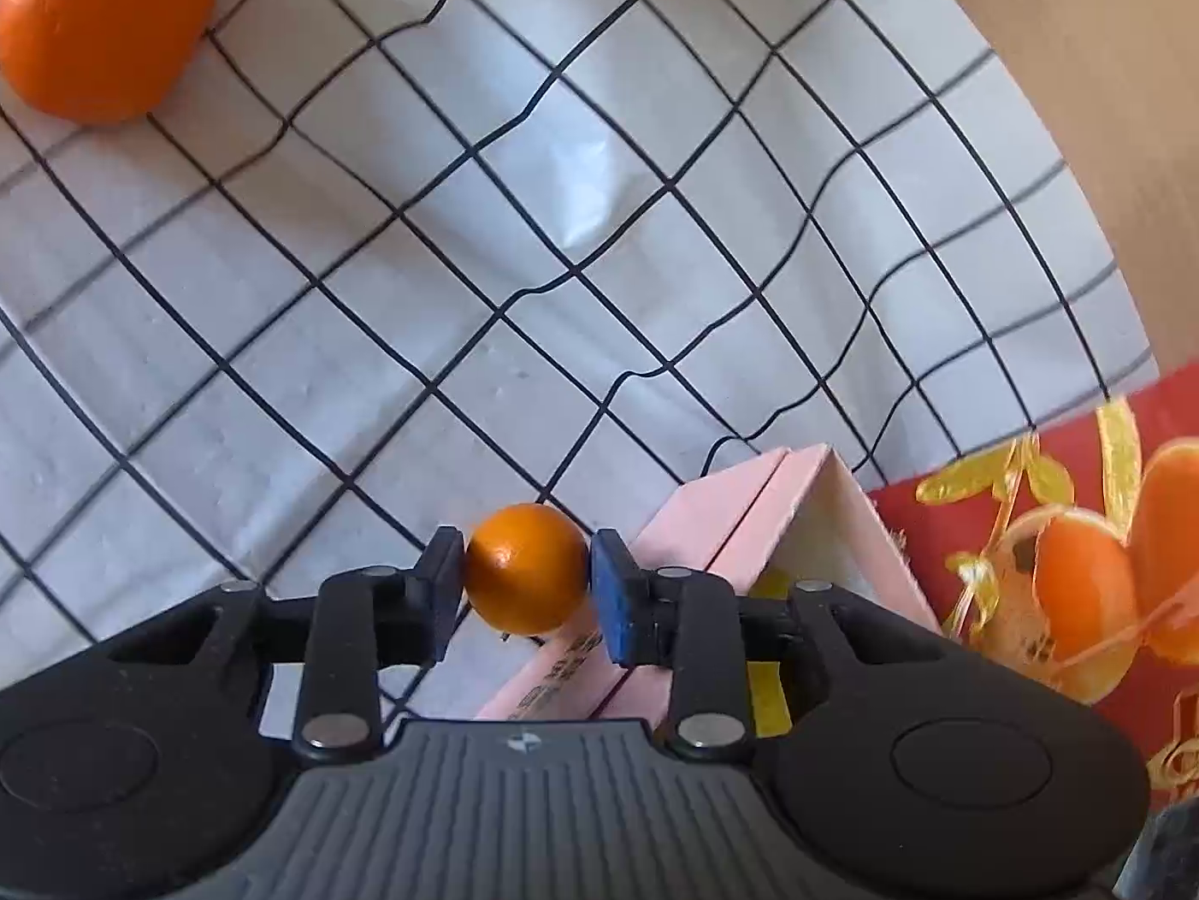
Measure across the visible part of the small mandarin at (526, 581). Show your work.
Real size ≈ 2.7 cm
Opposite edges: (526, 504), (526, 634)
Apparent size = 634 - 504 = 130 px
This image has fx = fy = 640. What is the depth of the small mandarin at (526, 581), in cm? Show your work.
Depth = focal length × real size / apparent size = 640 × 2.7 / 130 = 13.3 cm
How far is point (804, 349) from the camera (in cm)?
22.0
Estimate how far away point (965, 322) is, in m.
0.192
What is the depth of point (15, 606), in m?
0.128
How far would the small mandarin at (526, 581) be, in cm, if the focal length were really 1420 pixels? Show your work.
Depth = focal length × real size / apparent size = 1420 × 2.7 / 130 = 29.5 cm
